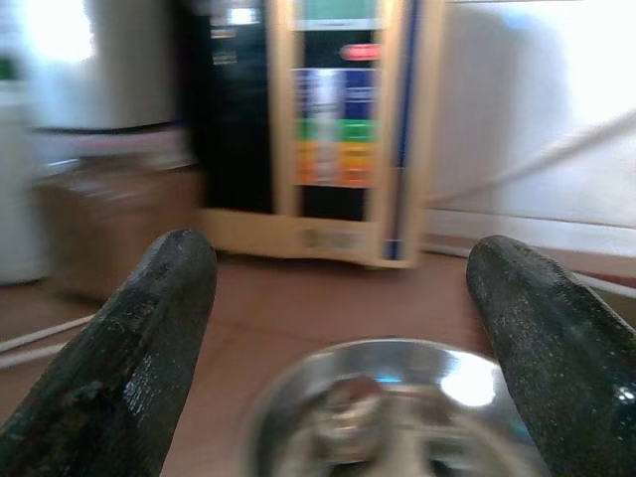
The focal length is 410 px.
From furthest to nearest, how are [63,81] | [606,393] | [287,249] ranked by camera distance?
[287,249] > [63,81] > [606,393]

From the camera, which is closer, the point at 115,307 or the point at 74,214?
the point at 115,307

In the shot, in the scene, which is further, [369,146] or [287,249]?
[287,249]

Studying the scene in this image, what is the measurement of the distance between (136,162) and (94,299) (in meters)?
0.126

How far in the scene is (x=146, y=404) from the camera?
63 millimetres

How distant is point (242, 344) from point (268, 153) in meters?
0.173

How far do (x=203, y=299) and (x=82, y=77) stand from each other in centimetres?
28.9

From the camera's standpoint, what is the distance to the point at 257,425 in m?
0.198

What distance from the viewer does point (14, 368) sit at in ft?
0.891

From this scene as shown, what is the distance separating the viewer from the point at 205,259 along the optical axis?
92 millimetres

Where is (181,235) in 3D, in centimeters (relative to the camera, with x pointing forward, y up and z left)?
(9.3, 0.0, 3.3)

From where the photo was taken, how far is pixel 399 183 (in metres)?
0.358

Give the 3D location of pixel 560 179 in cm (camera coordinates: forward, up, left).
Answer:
(47.9, 7.0, -29.2)

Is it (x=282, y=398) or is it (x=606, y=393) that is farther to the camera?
(x=282, y=398)

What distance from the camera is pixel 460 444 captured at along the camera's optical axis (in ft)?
0.732

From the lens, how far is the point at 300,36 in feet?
1.080

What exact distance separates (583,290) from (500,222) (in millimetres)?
475

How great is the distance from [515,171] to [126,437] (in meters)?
0.516

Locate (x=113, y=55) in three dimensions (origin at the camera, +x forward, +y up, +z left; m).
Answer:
(0.301, 0.139, 0.158)

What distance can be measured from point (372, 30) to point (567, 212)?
0.344 meters

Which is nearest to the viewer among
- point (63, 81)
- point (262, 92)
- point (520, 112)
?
point (63, 81)

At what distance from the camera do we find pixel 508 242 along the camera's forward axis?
95 mm

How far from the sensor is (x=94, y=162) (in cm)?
30.2
